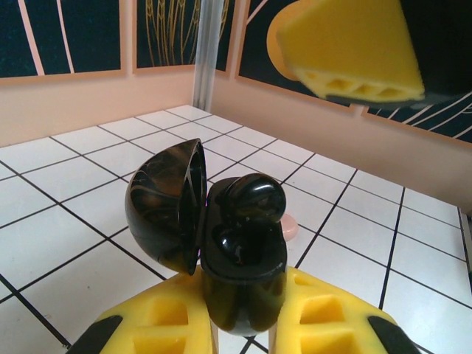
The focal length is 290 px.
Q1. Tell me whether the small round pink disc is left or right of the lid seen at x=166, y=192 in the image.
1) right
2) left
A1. 1

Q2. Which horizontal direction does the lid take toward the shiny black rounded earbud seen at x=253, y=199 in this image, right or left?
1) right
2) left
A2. 1

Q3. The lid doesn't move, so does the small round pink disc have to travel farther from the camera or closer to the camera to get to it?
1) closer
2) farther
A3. 1

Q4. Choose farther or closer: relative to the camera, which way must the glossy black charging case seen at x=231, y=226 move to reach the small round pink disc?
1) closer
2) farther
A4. 2

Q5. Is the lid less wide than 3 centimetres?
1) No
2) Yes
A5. 2

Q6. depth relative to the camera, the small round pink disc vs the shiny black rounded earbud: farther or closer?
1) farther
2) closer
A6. 1

